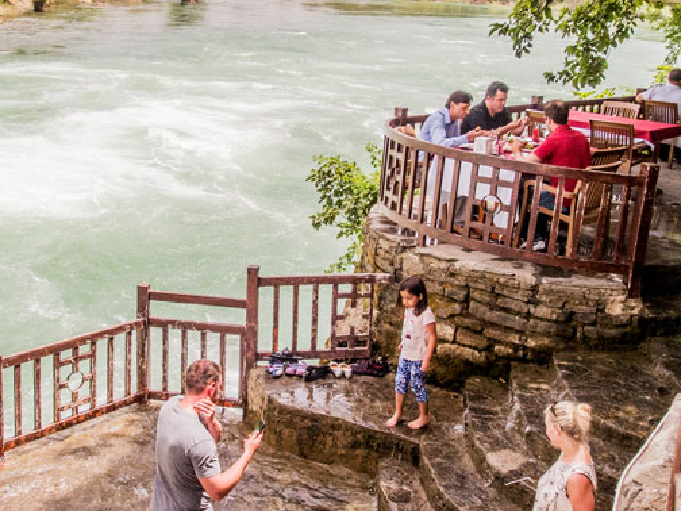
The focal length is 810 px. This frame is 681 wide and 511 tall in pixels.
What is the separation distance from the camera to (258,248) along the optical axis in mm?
14527

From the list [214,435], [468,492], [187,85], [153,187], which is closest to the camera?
[214,435]

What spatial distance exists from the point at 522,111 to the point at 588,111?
1.74 m

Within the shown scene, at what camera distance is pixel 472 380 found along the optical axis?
23.3 ft

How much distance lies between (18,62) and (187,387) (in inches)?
1148

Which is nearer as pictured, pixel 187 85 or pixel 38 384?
pixel 38 384

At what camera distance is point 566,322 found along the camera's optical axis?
22.4ft

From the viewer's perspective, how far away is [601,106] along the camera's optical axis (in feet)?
37.6

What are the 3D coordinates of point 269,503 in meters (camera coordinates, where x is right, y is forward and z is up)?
(-0.54, 6.17, -1.88)

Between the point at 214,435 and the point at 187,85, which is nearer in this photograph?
the point at 214,435

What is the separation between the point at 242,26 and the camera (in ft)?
154

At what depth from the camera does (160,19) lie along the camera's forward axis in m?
48.1

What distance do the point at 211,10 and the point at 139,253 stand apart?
157ft

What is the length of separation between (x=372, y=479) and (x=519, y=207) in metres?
2.57

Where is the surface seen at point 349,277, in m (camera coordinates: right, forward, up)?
(0.07, 7.19, -0.20)

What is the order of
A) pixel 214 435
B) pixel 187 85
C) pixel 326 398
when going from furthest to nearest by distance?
pixel 187 85 > pixel 326 398 > pixel 214 435

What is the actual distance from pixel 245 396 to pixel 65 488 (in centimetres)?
193

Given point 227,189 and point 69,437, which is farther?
point 227,189

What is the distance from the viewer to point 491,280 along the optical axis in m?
6.92

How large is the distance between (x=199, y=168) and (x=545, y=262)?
512 inches

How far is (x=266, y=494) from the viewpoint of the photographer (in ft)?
20.7

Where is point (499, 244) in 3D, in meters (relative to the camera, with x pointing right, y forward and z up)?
(1.36, 7.05, 0.10)

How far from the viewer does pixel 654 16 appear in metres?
12.9
